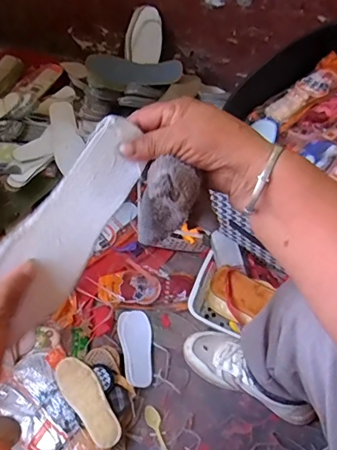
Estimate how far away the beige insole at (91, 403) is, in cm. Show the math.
Edge pixels: (63, 358), (112, 447)
Real size ≈ 17.6 cm
Size in the image = √((112 - 63)² + (447 - 358)²) = 102 px
Focal length ≈ 430 px
Distance = focal length · real size / size in the image = 430 · 17.6 / 102 = 74.2 cm
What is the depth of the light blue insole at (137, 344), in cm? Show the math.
Edge pixels: (135, 310), (135, 387)
Real size ≈ 14.8 cm
Size in the image = 387 - 310 = 77 px
Distance = focal length · real size / size in the image = 430 · 14.8 / 77 = 82.6 cm
